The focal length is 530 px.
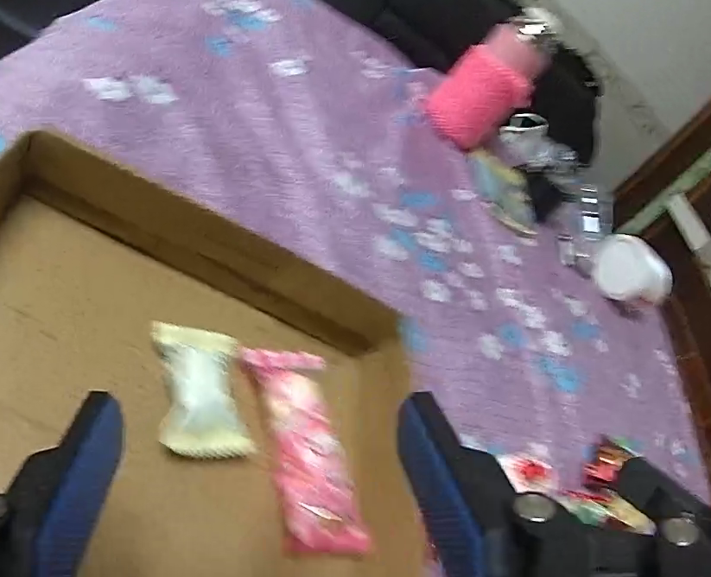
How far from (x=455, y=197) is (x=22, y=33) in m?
0.85

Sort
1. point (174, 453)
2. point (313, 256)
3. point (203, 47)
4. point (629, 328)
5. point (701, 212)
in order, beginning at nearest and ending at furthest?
point (174, 453) < point (313, 256) < point (203, 47) < point (629, 328) < point (701, 212)

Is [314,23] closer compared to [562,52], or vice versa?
[314,23]

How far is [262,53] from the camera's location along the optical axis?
41.9 centimetres

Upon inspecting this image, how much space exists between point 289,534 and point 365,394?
9.1cm

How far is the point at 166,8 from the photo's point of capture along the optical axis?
364 millimetres

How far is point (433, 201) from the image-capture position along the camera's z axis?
1.549 ft

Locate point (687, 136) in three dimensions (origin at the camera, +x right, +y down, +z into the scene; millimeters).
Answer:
(1186, -495, 1545)

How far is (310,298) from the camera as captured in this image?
25.9 cm

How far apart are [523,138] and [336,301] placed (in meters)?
1.31

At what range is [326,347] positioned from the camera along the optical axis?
27.8 centimetres

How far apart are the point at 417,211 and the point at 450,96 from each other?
208 millimetres

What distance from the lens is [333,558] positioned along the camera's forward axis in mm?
210

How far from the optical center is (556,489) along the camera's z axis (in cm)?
35.7

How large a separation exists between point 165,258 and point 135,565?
0.449 ft

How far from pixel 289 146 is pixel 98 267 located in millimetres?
187

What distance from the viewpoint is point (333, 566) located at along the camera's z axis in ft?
0.68

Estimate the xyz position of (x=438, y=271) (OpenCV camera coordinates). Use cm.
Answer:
(6.3, -1.2, 40.1)

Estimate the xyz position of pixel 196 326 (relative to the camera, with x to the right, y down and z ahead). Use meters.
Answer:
(-0.070, 0.017, 0.228)

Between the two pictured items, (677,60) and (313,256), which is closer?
(313,256)

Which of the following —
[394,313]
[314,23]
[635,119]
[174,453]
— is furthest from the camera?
[635,119]

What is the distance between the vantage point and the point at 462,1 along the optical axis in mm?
1354

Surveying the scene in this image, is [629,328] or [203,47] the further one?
[629,328]
